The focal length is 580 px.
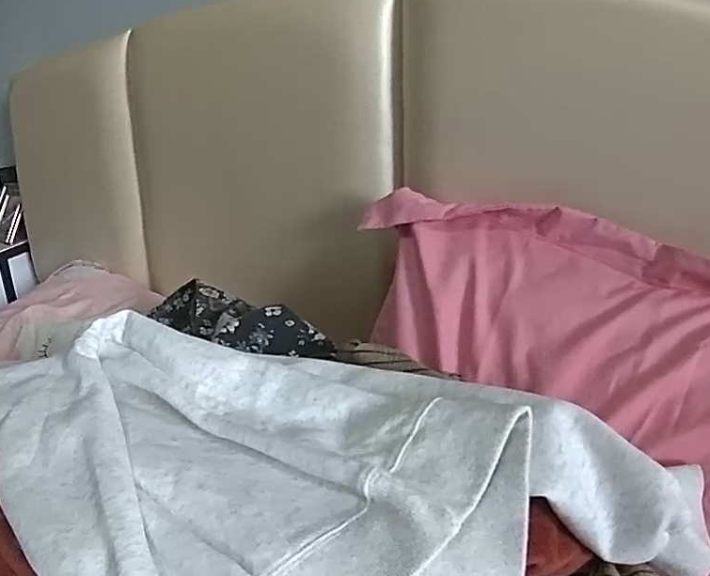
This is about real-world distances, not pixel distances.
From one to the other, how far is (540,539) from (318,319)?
47.2 centimetres

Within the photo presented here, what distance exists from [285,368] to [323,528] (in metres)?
0.159

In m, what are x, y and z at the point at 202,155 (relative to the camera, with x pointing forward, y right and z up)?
(0.790, -0.210, 0.195)

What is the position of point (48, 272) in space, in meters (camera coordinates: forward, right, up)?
(1.147, -0.664, 0.065)

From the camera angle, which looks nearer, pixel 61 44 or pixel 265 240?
pixel 265 240

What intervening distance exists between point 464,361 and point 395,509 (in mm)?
221

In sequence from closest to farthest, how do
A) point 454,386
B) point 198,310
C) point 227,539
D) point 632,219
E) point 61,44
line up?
1. point 227,539
2. point 454,386
3. point 632,219
4. point 198,310
5. point 61,44

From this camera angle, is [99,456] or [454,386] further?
[454,386]

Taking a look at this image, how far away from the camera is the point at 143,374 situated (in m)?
0.419

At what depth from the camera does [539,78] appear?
514 mm

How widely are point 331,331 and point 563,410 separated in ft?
1.394

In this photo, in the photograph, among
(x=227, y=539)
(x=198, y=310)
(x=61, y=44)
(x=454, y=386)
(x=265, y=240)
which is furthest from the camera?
(x=61, y=44)

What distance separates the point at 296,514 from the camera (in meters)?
0.319

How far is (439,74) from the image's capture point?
57.3 centimetres

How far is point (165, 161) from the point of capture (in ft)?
2.753

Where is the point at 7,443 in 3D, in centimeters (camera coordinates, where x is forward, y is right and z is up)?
(36.4, -26.1, -10.3)

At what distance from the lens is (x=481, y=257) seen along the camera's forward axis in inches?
20.94

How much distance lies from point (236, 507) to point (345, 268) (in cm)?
42.6

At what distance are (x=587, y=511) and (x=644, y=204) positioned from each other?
0.301 m

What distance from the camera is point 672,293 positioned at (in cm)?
45.0

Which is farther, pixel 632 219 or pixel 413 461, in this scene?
pixel 632 219

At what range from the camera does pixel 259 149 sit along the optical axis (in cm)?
73.3

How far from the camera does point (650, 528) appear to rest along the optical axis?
31.2cm
